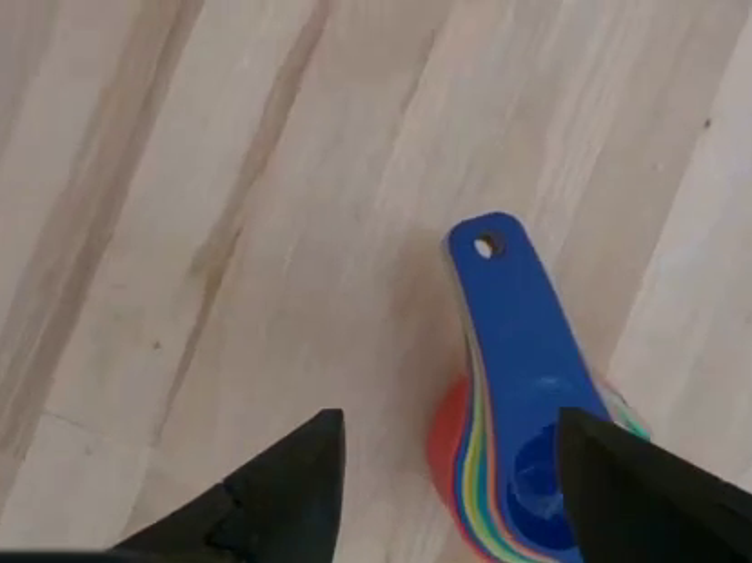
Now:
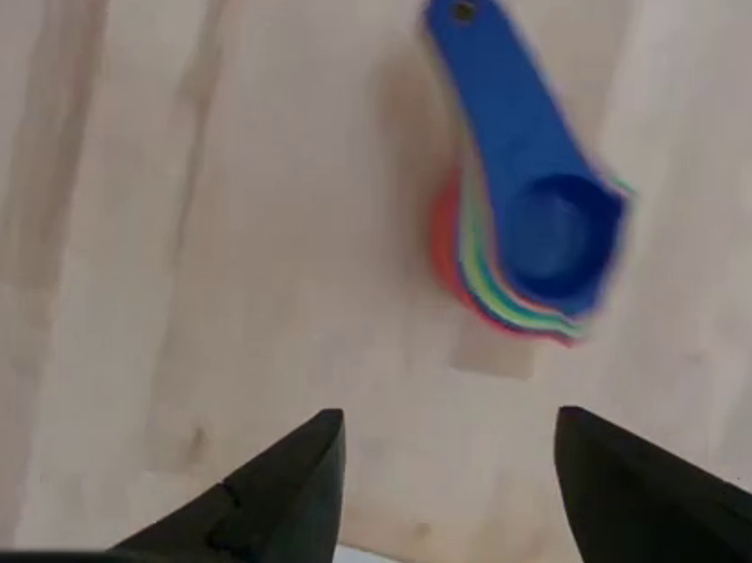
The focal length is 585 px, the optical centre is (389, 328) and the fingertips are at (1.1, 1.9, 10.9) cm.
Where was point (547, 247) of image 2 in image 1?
[547, 495]
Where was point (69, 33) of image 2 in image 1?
[89, 202]
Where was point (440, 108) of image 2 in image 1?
[456, 319]
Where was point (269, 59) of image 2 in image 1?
[289, 245]
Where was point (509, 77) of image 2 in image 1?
[528, 318]
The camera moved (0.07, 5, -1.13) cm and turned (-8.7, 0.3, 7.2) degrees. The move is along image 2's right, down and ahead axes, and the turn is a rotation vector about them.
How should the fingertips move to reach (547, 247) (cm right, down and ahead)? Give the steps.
In image 1: (547, 495)
Lens distortion: small
Without the rotation = (547, 495) rotated by (8.7, -0.3, -7.2) degrees = (553, 382)
Parallax in y = 382 - 247 = 135 px
Pixels from centre = 382 - 328 = 54 px
Depth = (focal length * move down - pixels from centre * move ahead) / parallax = (585 * 5 - 54 * (-1.13)) / 135 = (2925 - (-61.02)) / 135 = 2986.02 / 135 = 22.1 cm
Right of the camera = (x - centre x) * depth / focal length = (547 - 389) * 22.1 / 585 = 6.0 cm
Down from the camera = (y - centre y) * depth / focal length = (247 - 328) * 22.1 / 585 = -3.1 cm
From the fingertips = (right, down, depth) - fingertips = (6.0, -3.1, 22.1) - (1.1, 1.9, 10.9) = (4.9, -5.0, 11.2) cm
If I closed now, would that point be between the fingertips? no
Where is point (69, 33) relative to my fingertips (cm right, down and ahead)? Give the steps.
In image 1: (89, 202)
Lens distortion: small
Without the rotation = (89, 202) rotated by (8.7, -0.3, -7.2) degrees = (53, 146)
Parallax in y = 146 - 33 = 113 px
Pixels from centre = 146 - 328 = -182 px
Depth = (focal length * move down - pixels from centre * move ahead) / parallax = (585 * 5 - (-182) * (-1.13)) / 113 = (2925 - 205.66) / 113 = 2719.34 / 113 = 24.1 cm
Right of the camera: about -13.4 cm
Down from the camera: about -12.4 cm
From the fingertips = (right, down, depth) - fingertips = (-13.4, -12.4, 24.1) - (1.1, 1.9, 10.9) = (-14.5, -14.3, 13.2) cm
If I closed now, would that point be between the fingertips? no
